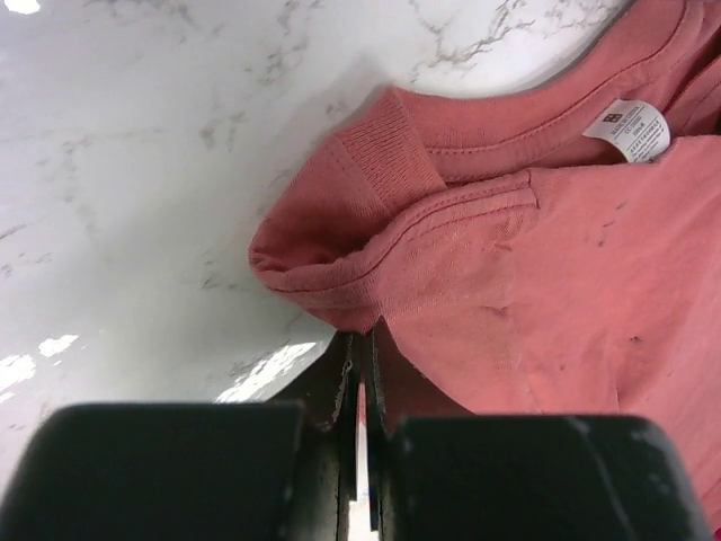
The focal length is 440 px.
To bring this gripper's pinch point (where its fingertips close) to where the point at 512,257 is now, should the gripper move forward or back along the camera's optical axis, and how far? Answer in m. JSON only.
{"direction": "forward", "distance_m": 0.019}

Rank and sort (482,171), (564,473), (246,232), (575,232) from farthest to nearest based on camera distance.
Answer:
(575,232), (482,171), (246,232), (564,473)

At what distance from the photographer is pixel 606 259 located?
0.652 ft

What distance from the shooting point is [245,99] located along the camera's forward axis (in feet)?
0.354

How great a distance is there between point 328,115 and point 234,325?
0.066 meters

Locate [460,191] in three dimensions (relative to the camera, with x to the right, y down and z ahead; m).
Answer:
(0.030, -0.026, 0.143)

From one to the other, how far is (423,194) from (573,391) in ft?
0.509

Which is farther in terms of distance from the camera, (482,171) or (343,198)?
(482,171)

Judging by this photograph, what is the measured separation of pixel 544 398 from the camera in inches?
8.54

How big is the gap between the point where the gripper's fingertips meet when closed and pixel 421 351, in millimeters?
27

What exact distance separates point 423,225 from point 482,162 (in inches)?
1.32

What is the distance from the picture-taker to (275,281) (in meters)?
0.122

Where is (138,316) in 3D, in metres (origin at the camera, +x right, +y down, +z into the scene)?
(-0.060, 0.012, 0.115)

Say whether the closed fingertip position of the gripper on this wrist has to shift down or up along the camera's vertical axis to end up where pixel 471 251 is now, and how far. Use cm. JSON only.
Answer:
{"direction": "up", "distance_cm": 2.6}

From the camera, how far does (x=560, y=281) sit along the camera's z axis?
189 mm

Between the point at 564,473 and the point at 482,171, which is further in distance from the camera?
the point at 482,171

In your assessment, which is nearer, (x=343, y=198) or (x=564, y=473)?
(x=564, y=473)

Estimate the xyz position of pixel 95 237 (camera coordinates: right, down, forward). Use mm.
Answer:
(-64, -8, 103)

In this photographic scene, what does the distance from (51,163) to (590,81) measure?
17.0 centimetres

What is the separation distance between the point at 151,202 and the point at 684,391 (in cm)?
39.8

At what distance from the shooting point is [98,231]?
10.3 centimetres

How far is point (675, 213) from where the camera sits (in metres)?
0.207

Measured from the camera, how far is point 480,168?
15.0cm

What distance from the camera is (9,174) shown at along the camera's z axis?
9.1 centimetres

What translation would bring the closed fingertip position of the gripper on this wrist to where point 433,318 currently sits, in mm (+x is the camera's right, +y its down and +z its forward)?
(25, -2, 9)

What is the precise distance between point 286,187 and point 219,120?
0.025 meters

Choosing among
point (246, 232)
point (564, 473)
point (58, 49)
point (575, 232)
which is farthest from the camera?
point (575, 232)
